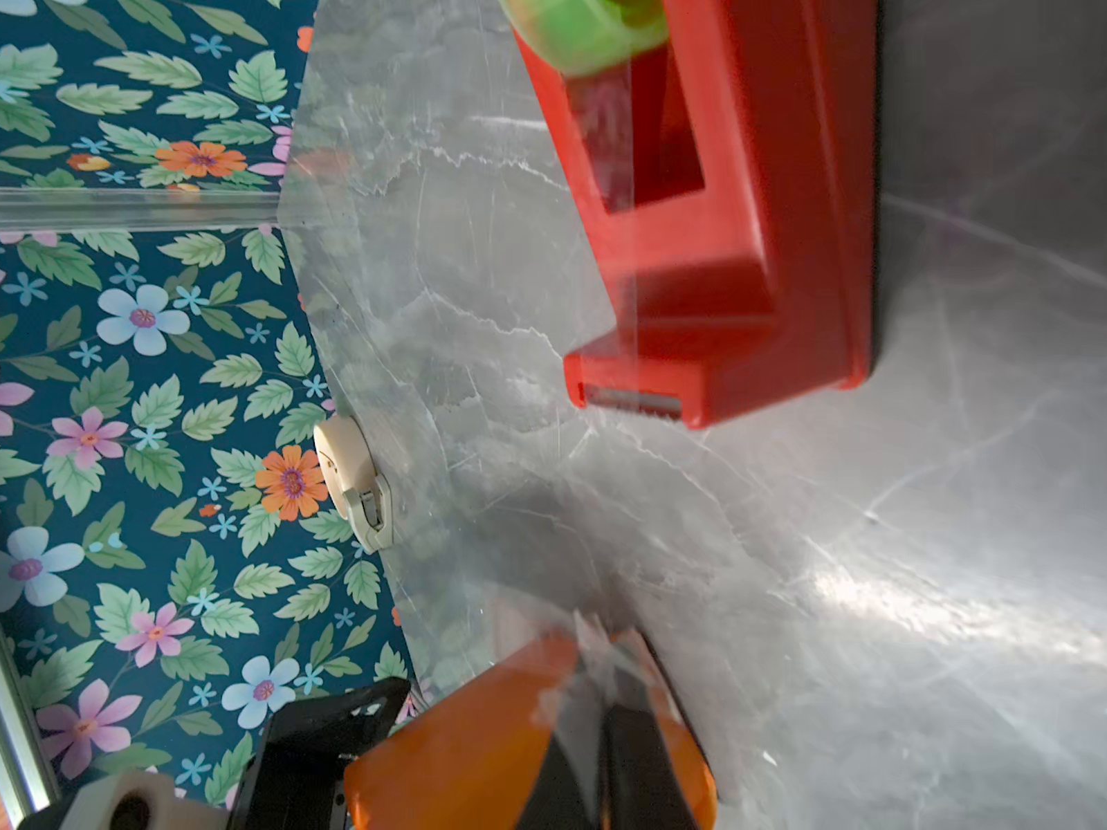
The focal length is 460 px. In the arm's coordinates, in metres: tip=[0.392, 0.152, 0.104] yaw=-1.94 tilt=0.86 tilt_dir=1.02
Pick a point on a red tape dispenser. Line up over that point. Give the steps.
Red tape dispenser: pixel (708, 105)
Going straight down, the gripper lands at: (810, 508)
Gap right in the image ≈ -0.005 m
Gap up in the image ≈ 0.099 m
Image right, in the arm's axes = (cos(yaw), sin(yaw)) = (cos(-1.94), sin(-1.94)) = (-0.361, -0.933)
Image up, in the arm's axes = (-sin(yaw), cos(yaw)) = (0.933, -0.361)
Move = gap right × image right + gap up × image up = -0.005 × (-0.361, -0.933) + 0.099 × (0.933, -0.361) = (0.094, -0.031) m
New position = tip + move = (0.392, 0.152) + (0.094, -0.031) = (0.486, 0.121) m
Length of the move = √(0.094² + (-0.031)²) = 0.099 m
Already lined up (within 0.02 m)? 0.099 ≥ 0.02, so no
